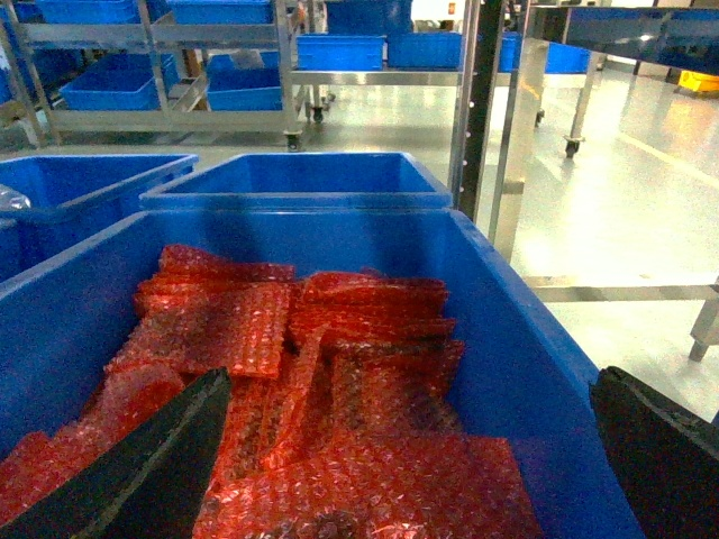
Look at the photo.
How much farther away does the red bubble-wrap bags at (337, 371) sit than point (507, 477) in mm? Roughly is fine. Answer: 124 mm.
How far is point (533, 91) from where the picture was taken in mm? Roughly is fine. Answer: 679 mm.
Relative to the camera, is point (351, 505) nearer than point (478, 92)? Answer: Yes.
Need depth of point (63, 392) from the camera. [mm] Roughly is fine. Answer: 320 mm.
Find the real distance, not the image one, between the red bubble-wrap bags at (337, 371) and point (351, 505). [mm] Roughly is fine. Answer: 161 mm.
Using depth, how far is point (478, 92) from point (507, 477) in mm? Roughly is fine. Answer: 610 mm.
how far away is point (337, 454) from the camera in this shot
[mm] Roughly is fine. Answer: 248 mm.
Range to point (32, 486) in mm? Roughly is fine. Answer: 221 mm.
